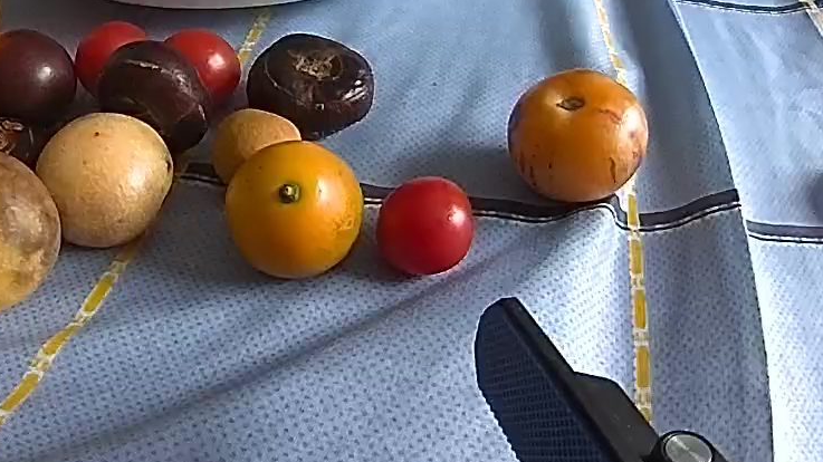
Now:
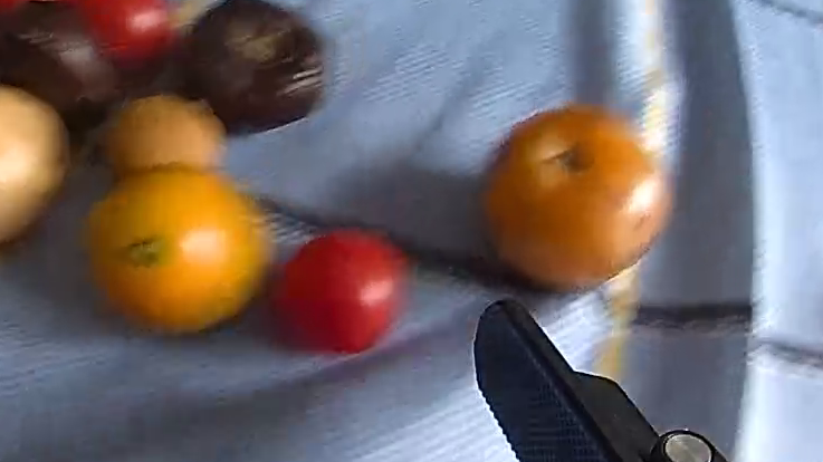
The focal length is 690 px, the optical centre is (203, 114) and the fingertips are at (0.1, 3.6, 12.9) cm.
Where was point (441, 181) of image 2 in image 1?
[475, 152]
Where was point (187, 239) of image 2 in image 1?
[319, 183]
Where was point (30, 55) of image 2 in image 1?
[135, 88]
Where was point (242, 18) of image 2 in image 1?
[298, 49]
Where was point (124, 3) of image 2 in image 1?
[199, 47]
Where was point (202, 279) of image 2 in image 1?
[330, 218]
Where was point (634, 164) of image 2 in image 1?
[622, 98]
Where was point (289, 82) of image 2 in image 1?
[344, 92]
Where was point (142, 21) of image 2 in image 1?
[215, 61]
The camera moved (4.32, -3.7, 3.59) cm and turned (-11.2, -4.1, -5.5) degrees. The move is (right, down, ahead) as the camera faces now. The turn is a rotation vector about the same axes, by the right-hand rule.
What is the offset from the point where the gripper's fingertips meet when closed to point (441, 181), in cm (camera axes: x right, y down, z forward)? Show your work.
In image 1: (475, 152)
Lens distortion: small
Corrected for the turn = (475, 152) rotated by (11.2, 4.1, 5.5) degrees = (537, 45)
Disparity in y = 45 − 181 = -136 px
Pixels from centre = 45 − 114 = -69 px
Depth = (focal length × move down − pixels from centre × move ahead) ÷ disparity = (690 × (-3.7) − (-69) × 3.59) ÷ (-136) = (-2553 − (-247.71)) ÷ (-136) = -2305.29 ÷ (-136) = 17.0 cm
Right of the camera ≈ 6.1 cm
Down from the camera ≈ 1.7 cm
From the fingertips = (right, down, depth) − fingertips = (6.1, 1.7, 17.0) − (0.1, 3.6, 12.9) = (6.0, -1.9, 4.1) cm
Between the fingers? no
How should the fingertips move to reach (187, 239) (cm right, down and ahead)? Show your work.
In image 1: (319, 183)
Lens distortion: small
Corrected for the turn = (319, 183) rotated by (11.2, 4.1, 5.5) degrees = (370, 61)
Disparity in x = 370 − 187 = 183 px
Pixels from centre = 370 − 203 = 167 px
Depth = (focal length × move right − pixels from centre × move ahead) ÷ disparity = (690 × 4.32 − 167 × 3.59) ÷ 183 = (2980.8 − 599.53) ÷ 183 = 2381.27 ÷ 183 = 13.0 cm
Right of the camera = (x − centre x) × depth ÷ focal length = (187 − 203) × 13.0 ÷ 690 = -0.3 cm
Down from the camera = (y − centre y) × depth ÷ focal length = (239 − 114) × 13.0 ÷ 690 = 2.4 cm
From the fingertips = (right, down, depth) − fingertips = (-0.3, 2.4, 13.0) − (0.1, 3.6, 12.9) = (-0.4, -1.2, 0.1) cm
Between the fingers? maybe
